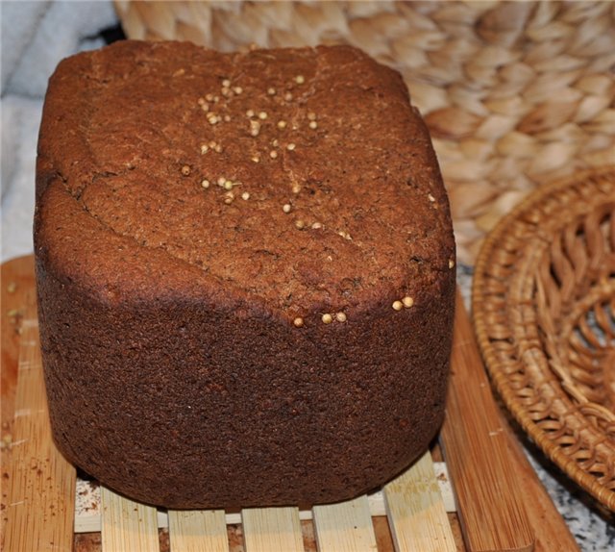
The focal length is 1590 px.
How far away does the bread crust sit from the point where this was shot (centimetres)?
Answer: 53.9 centimetres.
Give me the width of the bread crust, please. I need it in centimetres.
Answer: 14.7 centimetres.
